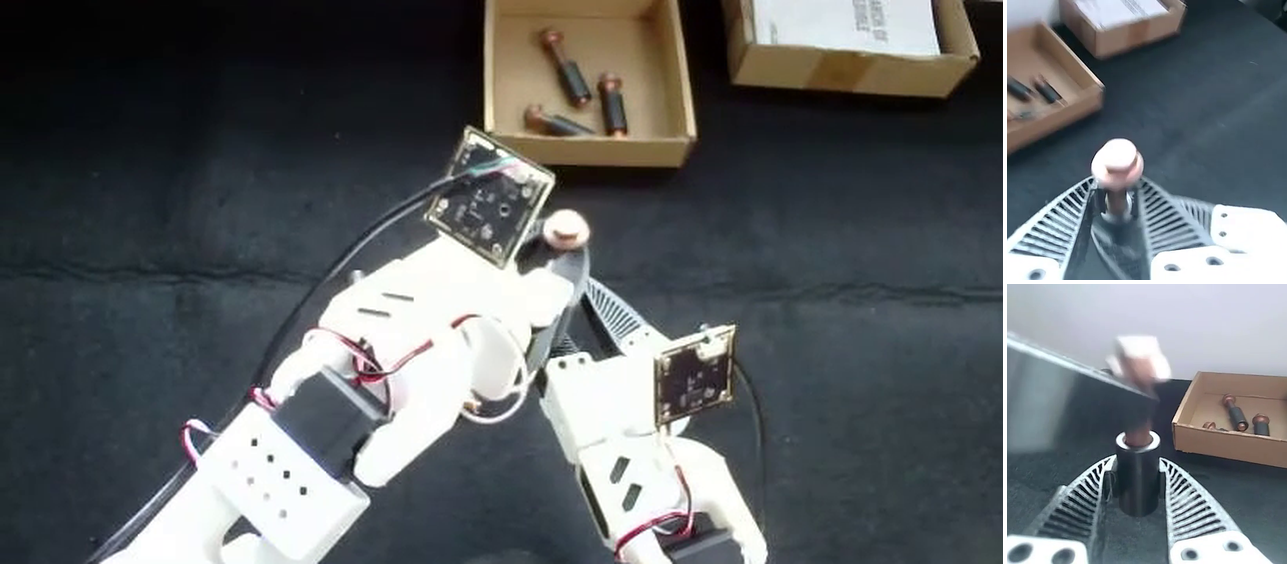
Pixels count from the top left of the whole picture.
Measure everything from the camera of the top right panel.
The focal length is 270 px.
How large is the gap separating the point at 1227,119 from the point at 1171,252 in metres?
0.341

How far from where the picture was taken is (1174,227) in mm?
88

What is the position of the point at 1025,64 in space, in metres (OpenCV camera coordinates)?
(-0.164, -0.102, 0.349)

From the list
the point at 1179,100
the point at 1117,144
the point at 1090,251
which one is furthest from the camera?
the point at 1179,100

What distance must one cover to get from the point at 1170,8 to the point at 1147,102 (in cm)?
18.6

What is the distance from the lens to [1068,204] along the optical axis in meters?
0.097

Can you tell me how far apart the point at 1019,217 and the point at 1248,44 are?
0.490 m

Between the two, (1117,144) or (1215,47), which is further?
(1215,47)

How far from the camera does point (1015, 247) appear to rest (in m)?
0.075

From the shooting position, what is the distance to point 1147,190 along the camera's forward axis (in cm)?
10.6

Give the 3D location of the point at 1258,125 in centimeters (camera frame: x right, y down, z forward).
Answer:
(16.1, -2.2, 40.1)

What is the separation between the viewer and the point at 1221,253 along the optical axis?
0.241 ft

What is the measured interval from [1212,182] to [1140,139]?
102mm

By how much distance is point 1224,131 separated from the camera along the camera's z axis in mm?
379

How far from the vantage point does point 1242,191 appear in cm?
33.0

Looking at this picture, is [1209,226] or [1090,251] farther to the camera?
[1090,251]

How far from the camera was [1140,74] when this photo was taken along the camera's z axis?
0.405 m
